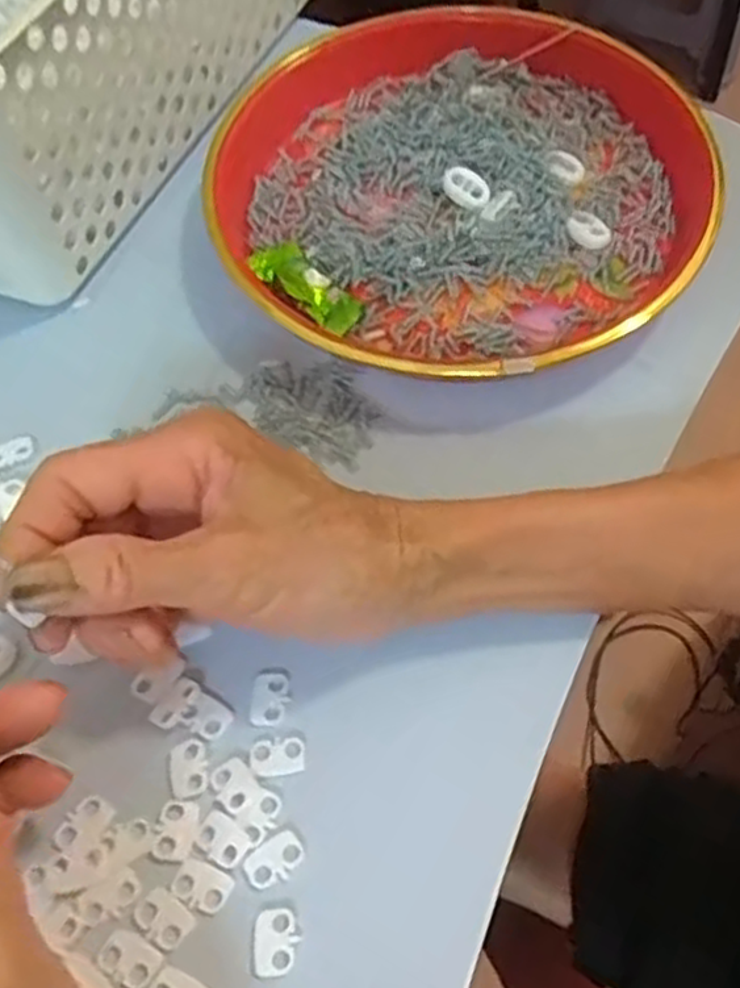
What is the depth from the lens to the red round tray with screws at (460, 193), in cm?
38.7
